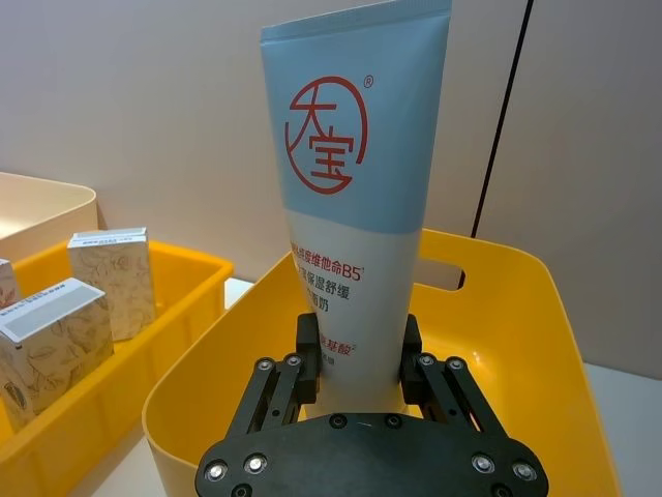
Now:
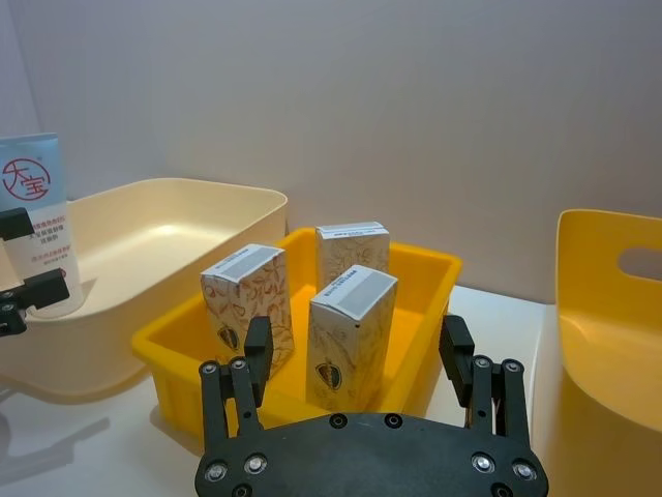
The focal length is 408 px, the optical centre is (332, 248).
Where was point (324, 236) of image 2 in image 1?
[70, 245]
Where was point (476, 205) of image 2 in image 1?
[271, 208]
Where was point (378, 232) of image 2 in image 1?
[134, 240]
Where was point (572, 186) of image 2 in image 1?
hidden
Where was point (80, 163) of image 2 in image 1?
out of view
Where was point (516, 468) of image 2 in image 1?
on the gripper
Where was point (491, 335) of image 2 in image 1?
hidden
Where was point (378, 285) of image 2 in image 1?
[73, 301]
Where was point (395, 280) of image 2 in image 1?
[103, 293]
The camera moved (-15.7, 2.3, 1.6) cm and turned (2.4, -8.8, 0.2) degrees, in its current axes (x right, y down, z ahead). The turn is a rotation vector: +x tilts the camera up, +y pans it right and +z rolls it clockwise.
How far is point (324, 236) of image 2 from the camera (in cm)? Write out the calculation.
Match in image 1: (70, 245)
Lens distortion: small
Without the rotation = (70, 245) rotated by (-2.4, 8.8, -0.2) degrees = (151, 262)
Parallax in x = 151 - 324 = -173 px
Pixels from centre = 151 - 332 = -181 px
Depth = (focal length * move right - pixels from centre * move ahead) / parallax = (408 * (-15.7) - (-181) * 1.6) / (-173) = (-6405.6 - (-289.6)) / (-173) = -6116 / (-173) = 35.4 cm
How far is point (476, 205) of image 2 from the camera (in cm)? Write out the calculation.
Match in image 1: (271, 208)
Lens distortion: small
Without the rotation = (271, 208) rotated by (-2.4, 8.8, -0.2) degrees = (334, 226)
Parallax in x = 334 - 476 = -142 px
Pixels from centre = 334 - 332 = 2 px
Depth = (focal length * move right - pixels from centre * move ahead) / parallax = (408 * (-15.7) - 2 * 1.6) / (-142) = (-6405.6 - 3.2) / (-142) = -6408.8 / (-142) = 45.1 cm
